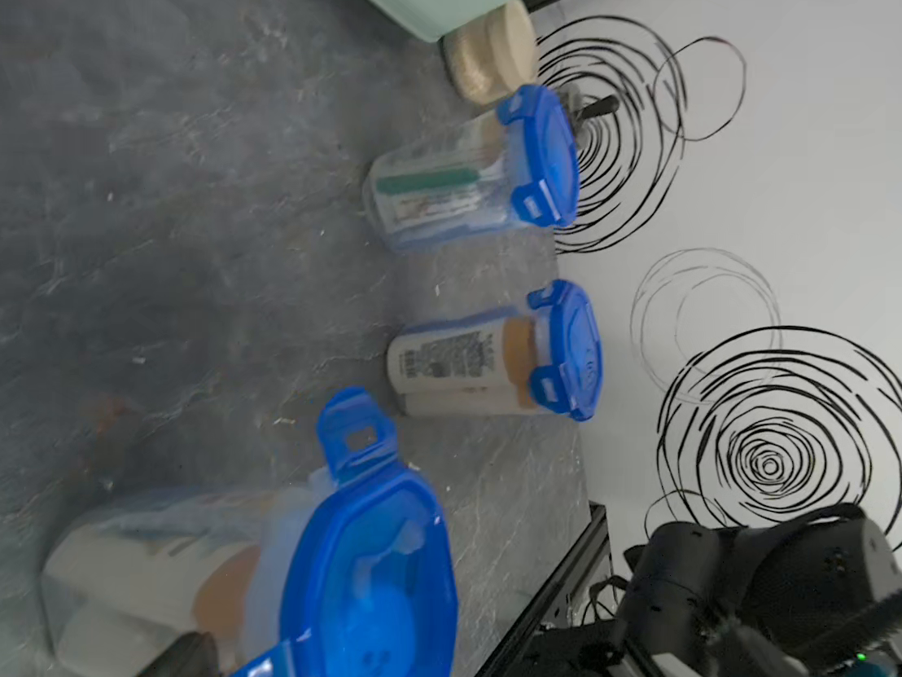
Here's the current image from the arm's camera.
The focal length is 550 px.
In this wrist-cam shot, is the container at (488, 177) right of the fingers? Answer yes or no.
yes

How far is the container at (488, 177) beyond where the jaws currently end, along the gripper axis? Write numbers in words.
thirty centimetres

